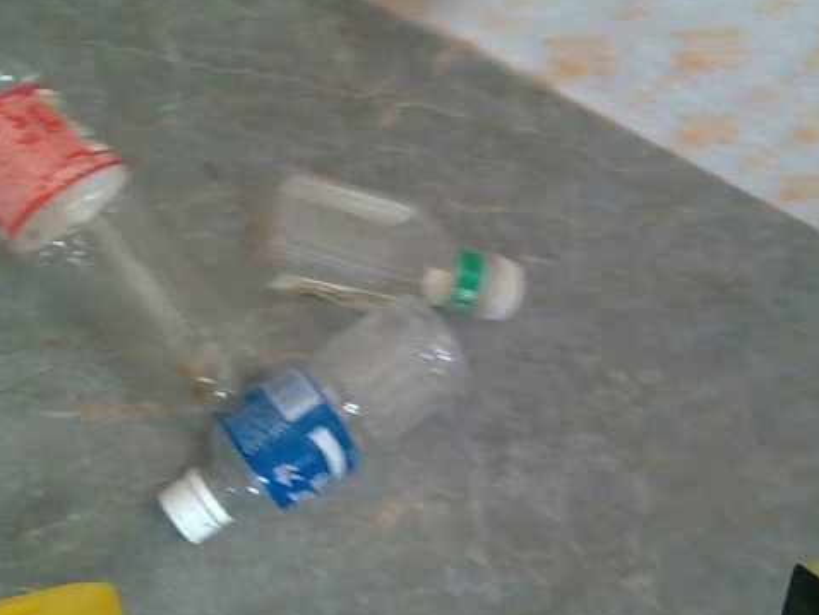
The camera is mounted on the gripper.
**Quick one: is the white-capped bottle at (307, 425) right or left of the gripper in the frame?**
left

**Would you say the white cap at (189, 504) sits to the left of the claw?**
yes

